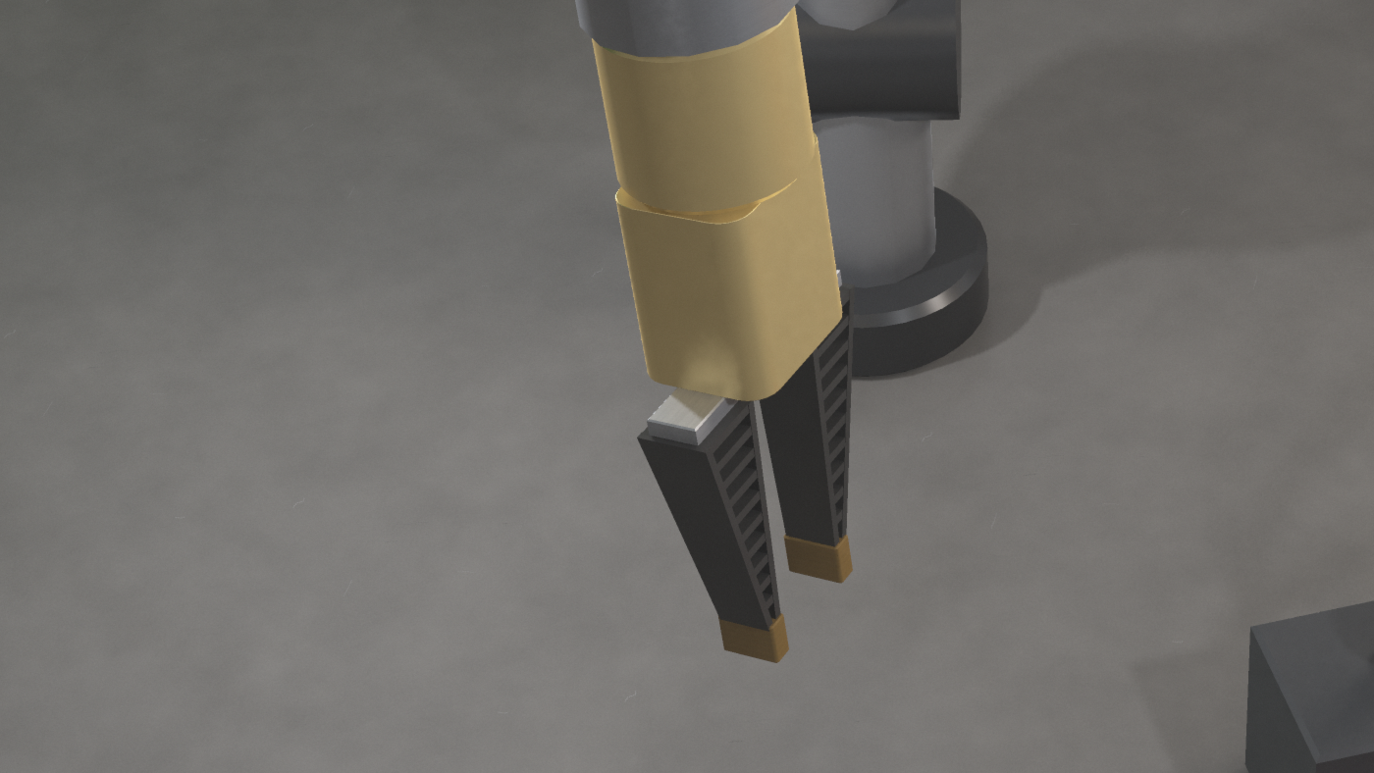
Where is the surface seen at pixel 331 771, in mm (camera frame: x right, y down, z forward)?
(-138, 150, 1356)

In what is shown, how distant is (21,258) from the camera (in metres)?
1.62

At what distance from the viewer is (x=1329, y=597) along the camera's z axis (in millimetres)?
1384

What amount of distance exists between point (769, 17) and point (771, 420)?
16.4cm

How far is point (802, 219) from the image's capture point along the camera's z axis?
989 mm

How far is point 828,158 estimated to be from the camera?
4.776ft

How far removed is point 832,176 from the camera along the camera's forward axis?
1461mm

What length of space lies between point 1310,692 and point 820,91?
33.6cm

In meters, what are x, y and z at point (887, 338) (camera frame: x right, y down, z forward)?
(0.086, -0.020, 1.488)

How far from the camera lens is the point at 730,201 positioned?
0.96m

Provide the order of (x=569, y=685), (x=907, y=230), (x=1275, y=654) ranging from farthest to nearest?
(x=907, y=230) → (x=569, y=685) → (x=1275, y=654)

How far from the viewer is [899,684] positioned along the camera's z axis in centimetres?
136.7

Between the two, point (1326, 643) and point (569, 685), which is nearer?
point (1326, 643)

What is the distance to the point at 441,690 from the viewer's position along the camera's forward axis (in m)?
1.39

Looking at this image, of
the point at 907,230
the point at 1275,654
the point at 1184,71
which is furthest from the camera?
the point at 1184,71

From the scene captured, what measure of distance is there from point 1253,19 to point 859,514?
1.277ft

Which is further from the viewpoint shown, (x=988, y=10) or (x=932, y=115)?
(x=988, y=10)

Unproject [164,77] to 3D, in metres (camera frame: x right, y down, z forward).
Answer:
(-0.258, -0.153, 1.718)

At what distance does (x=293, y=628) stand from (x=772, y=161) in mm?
520

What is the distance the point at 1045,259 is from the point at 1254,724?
0.33m

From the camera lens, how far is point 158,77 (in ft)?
5.64

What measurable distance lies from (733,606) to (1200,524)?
1.391 feet

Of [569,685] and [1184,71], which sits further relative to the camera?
[1184,71]
